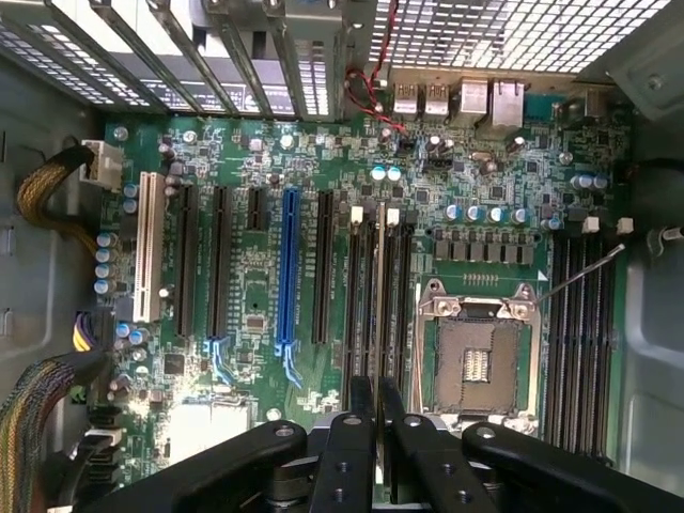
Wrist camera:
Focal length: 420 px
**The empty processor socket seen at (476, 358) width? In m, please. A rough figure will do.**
Looks like 0.05 m.

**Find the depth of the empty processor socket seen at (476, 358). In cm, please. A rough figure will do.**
Estimated at 25 cm.

